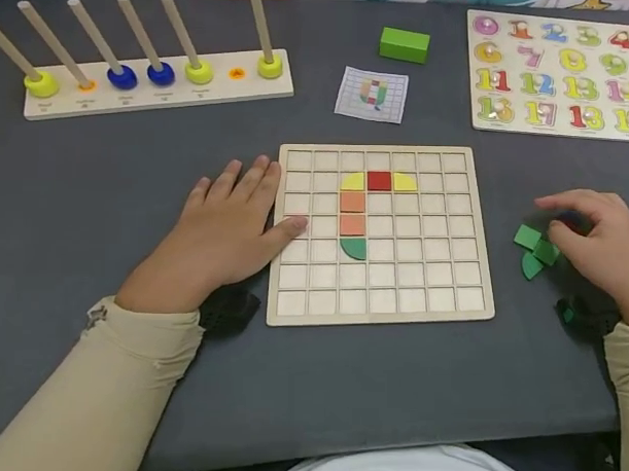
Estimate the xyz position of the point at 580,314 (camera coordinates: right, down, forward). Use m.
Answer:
(0.258, 0.088, 0.460)

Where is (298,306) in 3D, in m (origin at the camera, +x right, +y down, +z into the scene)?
(-0.013, 0.076, 0.510)

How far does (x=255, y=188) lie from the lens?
0.541 meters

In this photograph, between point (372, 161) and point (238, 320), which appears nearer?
point (238, 320)

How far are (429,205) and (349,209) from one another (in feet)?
0.291

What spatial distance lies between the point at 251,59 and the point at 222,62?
3.6 cm

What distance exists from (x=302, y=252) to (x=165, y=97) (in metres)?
0.269

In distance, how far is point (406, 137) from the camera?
578mm

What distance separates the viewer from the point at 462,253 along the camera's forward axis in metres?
0.517

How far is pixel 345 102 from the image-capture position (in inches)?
23.86

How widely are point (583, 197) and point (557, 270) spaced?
9.3cm

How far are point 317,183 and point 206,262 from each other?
0.175 m

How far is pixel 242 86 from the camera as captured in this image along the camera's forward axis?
24.45 inches

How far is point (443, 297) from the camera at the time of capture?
49.9 centimetres

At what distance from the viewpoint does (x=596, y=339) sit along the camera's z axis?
460mm

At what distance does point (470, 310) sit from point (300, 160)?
0.262 metres

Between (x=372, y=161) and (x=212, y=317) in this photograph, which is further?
(x=372, y=161)

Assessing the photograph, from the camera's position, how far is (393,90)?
0.611 m

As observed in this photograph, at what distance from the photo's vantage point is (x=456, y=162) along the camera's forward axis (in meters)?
0.558

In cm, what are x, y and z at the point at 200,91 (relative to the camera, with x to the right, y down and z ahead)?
(-13.5, -19.4, 62.2)
